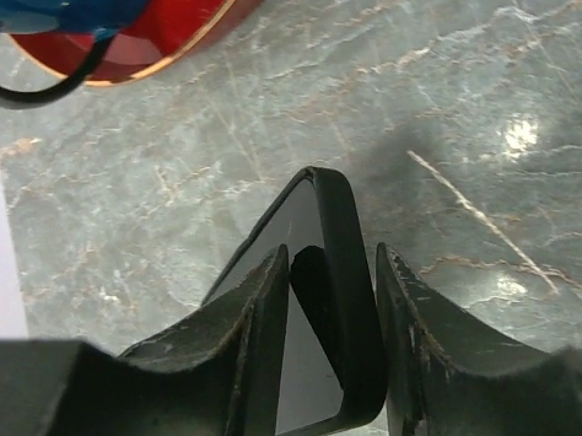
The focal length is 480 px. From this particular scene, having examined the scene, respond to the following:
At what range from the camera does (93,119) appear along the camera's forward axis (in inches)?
11.60

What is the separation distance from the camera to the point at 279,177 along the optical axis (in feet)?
0.701

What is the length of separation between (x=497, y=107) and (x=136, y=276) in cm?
23.3

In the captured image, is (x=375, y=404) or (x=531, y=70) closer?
(x=375, y=404)

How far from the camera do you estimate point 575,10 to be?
129 millimetres

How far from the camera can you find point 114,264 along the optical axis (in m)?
0.316

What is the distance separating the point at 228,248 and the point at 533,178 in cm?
14.8

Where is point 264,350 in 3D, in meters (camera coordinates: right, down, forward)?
(-0.005, 0.027, 0.100)

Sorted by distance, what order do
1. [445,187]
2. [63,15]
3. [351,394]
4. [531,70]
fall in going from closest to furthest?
[351,394] < [531,70] < [445,187] < [63,15]

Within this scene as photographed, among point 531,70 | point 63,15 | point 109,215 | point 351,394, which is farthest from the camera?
point 109,215

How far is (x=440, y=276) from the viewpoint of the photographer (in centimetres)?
17.6

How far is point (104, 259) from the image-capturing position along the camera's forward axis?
321 millimetres

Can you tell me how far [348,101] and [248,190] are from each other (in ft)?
0.226

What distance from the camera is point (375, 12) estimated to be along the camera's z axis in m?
0.168

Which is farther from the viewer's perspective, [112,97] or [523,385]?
[112,97]

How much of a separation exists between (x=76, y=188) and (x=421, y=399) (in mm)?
302

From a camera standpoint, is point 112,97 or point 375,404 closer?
point 375,404

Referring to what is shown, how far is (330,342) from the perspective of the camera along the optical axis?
0.412 feet

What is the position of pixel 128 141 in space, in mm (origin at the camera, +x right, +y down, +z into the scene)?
(-91, -43, 278)

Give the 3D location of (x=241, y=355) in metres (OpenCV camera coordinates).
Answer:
(-0.008, 0.022, 0.080)

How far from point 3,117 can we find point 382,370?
35.9 centimetres

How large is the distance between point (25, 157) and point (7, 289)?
0.145 m

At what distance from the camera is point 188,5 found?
0.219 meters
